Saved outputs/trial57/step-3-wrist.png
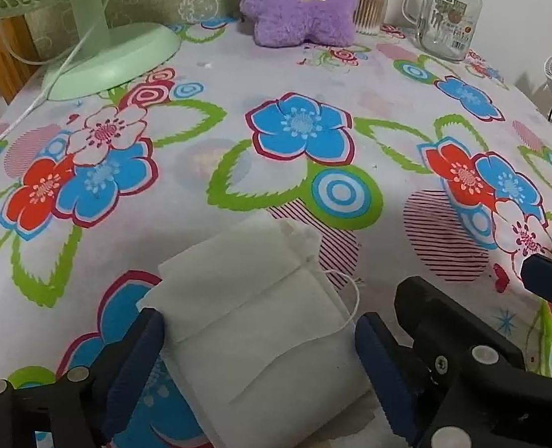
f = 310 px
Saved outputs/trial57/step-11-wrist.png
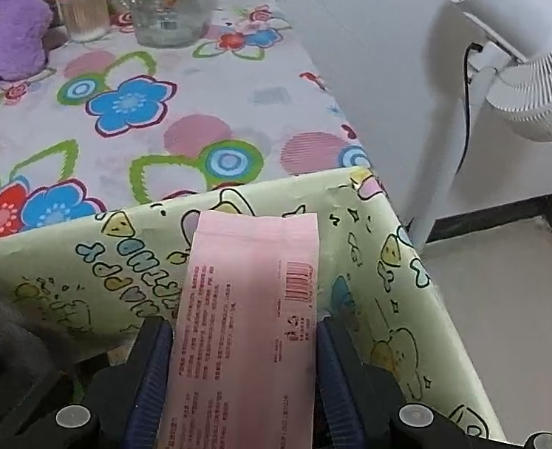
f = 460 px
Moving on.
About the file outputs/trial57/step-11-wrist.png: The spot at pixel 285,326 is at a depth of 121 millimeters.
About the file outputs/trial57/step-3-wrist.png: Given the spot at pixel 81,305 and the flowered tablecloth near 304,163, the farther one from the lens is the flowered tablecloth near 304,163.
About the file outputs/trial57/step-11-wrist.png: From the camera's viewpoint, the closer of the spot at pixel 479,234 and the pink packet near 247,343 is the pink packet near 247,343.
